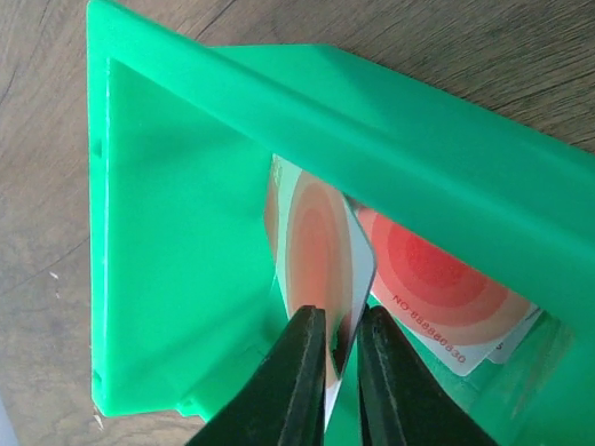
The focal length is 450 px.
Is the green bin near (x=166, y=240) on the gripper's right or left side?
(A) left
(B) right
(A) left
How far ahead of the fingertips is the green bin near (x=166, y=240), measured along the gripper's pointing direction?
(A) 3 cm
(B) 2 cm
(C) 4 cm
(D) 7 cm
(C) 4 cm
